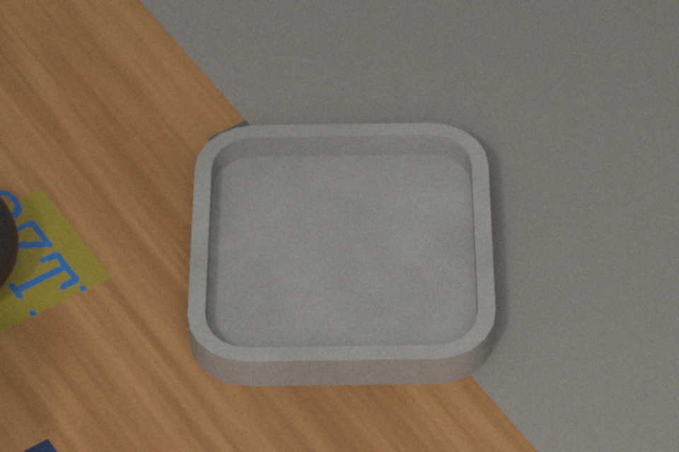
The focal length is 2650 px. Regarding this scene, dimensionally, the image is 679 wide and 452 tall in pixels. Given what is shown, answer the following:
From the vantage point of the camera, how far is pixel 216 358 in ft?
2.71

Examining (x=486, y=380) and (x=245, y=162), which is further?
(x=245, y=162)

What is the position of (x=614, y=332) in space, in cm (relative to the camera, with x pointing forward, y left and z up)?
(84.4, -8.7, -3.4)

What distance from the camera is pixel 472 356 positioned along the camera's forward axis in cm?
82.7

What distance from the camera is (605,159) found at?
0.89 m

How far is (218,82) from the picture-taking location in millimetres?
921

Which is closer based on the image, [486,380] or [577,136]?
[486,380]

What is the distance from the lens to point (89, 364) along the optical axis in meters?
0.84

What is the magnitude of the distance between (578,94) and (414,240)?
89 millimetres

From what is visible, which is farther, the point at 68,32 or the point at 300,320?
the point at 68,32

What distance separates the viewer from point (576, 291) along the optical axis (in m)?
0.85

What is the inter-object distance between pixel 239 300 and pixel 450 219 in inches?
3.01

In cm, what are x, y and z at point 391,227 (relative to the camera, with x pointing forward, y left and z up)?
(87.1, -1.7, -0.1)

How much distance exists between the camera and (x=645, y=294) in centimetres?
85.4

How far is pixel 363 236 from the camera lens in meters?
0.87

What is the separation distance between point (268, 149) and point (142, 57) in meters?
0.07

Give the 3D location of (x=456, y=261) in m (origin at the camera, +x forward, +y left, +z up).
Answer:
(0.860, -0.038, -0.012)

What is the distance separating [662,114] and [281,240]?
0.14 m

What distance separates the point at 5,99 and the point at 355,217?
13.5 cm

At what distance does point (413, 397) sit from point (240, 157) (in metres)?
0.12

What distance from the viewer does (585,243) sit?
869 mm
